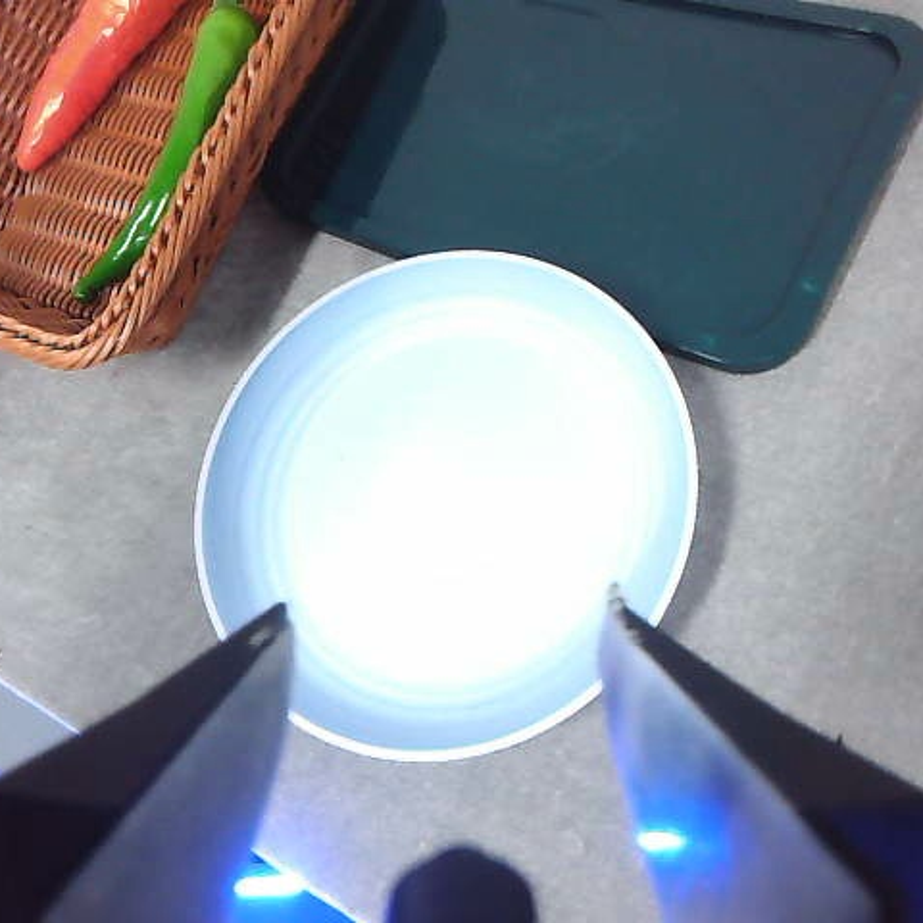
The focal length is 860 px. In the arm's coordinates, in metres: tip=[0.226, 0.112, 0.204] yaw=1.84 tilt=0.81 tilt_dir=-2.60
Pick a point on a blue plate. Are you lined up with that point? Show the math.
Blue plate: pixel (250, 462)
Going straight down, the gripper lands at: (590, 740)
Offset right in the picture ~ -0.140 m
Offset up in the picture ~ 0.116 m
Picture right, in the arm's axes = (cos(yaw), sin(yaw)) = (cos(1.84), sin(1.84)) = (-0.266, 0.964)
Picture up, in the arm's axes = (-sin(yaw), cos(yaw)) = (-0.964, -0.266)
Move = offset right * picture right + offset up * picture up = -0.140 * (-0.266, 0.964) + 0.116 * (-0.964, -0.266) = (-0.075, -0.166) m
Target = tip + move = (0.226, 0.112) + (-0.075, -0.166) = (0.151, -0.054) m
Distance to move = sqrt((-0.075)**2 + (-0.166)**2) = 0.182 m
Lined up (within 0.02 m)? 0.182 >= 0.02, so no
